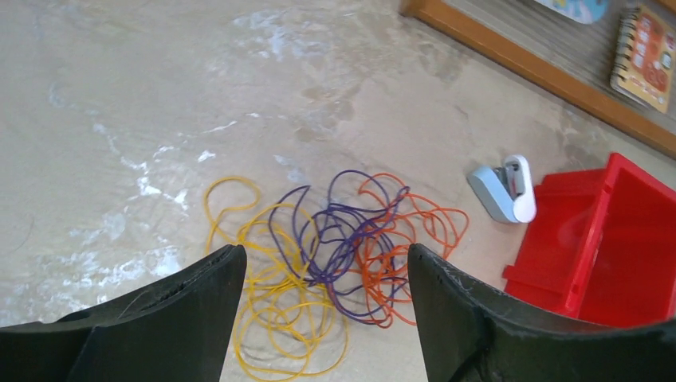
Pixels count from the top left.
In the photo, does the small white stapler lie right or left of the small notebook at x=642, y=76? left
Image-space vertical direction needed to move the small white stapler onto the small notebook: up or down? up
